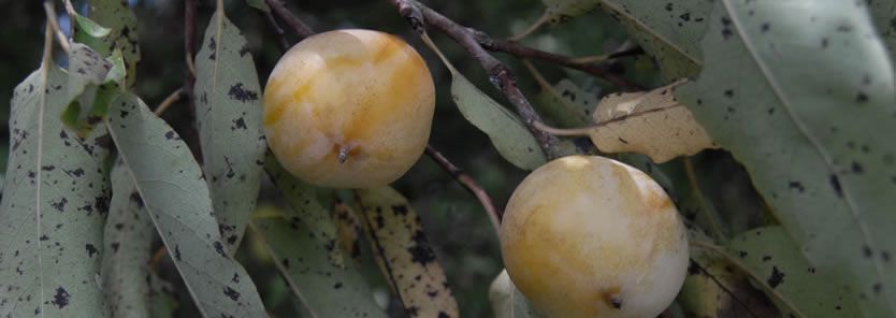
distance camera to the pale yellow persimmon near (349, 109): 347 mm
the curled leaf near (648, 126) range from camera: 353 mm
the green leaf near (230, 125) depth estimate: 366 mm
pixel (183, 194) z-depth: 355 mm
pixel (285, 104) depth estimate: 352 mm
